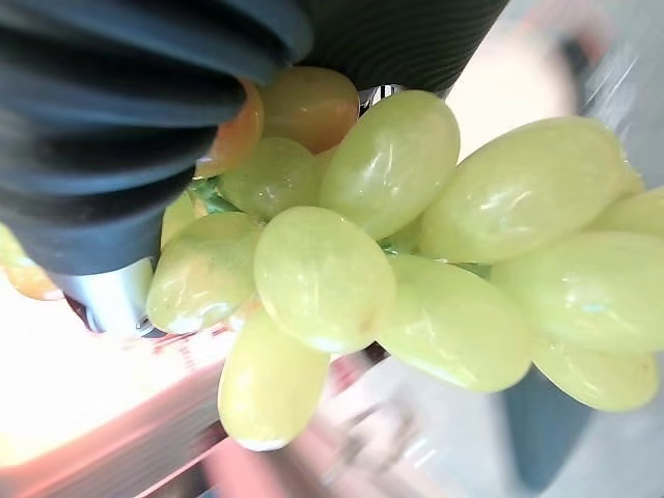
Q1. How far is pixel (421, 210) from me, looking through this camera?
A1. approx. 0.079 m

Q2. Where along the depth axis is pixel (279, 419), counting from the camera?
A2. approx. 0.080 m

Q3. In this picture, how far from the camera is pixel (267, 105)?
A3. approx. 0.086 m

Q4. Distance of pixel (98, 288) from the lens?
A4. approx. 0.068 m

